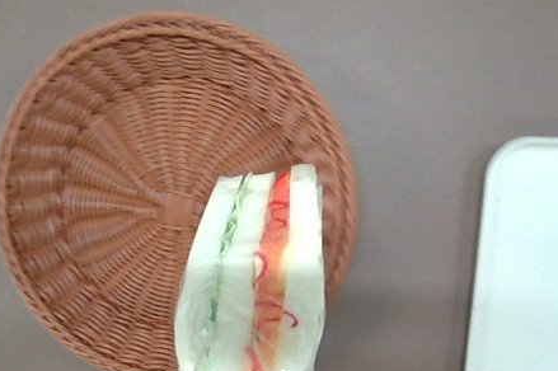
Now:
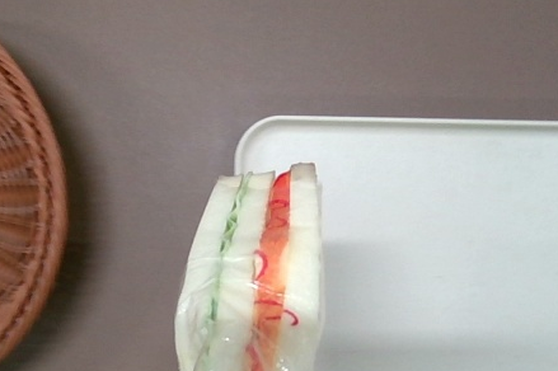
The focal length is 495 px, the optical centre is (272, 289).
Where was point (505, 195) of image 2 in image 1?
out of view
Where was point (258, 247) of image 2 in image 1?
moved
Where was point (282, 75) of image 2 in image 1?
[532, 99]
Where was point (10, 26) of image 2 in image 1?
[280, 48]
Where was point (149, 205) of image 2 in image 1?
[397, 216]
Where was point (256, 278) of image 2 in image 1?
moved
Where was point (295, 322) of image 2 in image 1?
moved
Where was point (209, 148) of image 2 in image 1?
[457, 165]
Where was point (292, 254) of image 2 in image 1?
moved
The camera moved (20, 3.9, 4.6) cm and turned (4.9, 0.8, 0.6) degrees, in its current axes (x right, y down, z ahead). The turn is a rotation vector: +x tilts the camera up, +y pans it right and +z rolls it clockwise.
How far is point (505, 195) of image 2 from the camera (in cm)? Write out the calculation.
Match in image 1: out of view, so can't triangulate
Depth by eye ≈ 37.6 cm
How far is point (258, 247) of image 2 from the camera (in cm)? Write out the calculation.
Match in image 1: it moved, so can't triangulate
Depth by eye ≈ 17.8 cm
